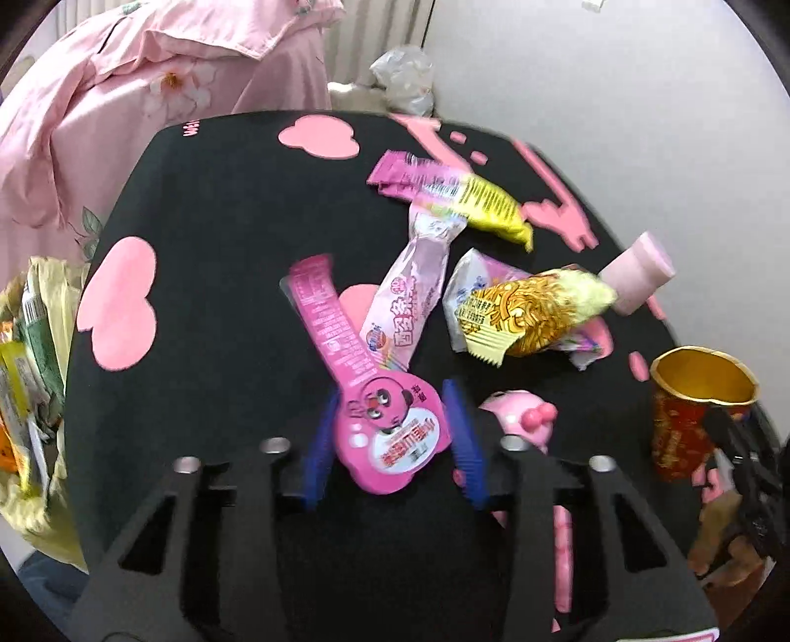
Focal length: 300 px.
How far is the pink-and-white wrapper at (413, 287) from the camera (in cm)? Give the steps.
True span: about 2.9 cm
Endpoints: (386, 277), (439, 298)
Span in the image = sqrt((439 - 386)^2 + (298 - 277)^2) = 57 px
Distance = focal length * true span / span in the image = 300 * 2.9 / 57 = 15.3 cm
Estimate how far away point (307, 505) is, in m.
0.063
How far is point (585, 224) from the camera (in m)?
0.294
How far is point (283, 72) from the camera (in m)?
0.253
